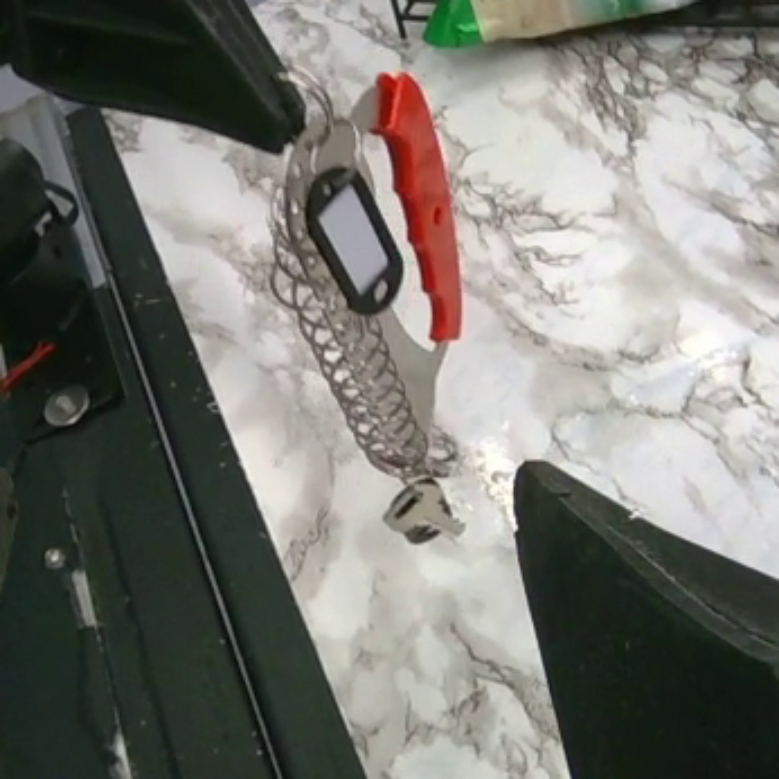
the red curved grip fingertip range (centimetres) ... 16.2
